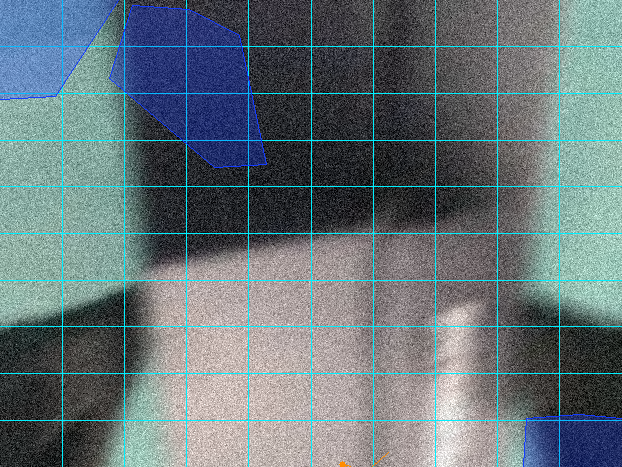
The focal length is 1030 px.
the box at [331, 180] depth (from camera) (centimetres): 12.4
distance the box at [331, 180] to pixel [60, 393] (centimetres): 4.3
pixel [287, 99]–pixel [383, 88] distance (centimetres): 1.1
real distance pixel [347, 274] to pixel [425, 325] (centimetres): 1.3
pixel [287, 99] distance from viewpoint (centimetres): 11.9
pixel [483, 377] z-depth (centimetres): 13.7
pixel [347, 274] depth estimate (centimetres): 12.9
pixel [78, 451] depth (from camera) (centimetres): 13.9
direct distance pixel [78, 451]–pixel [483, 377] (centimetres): 5.6
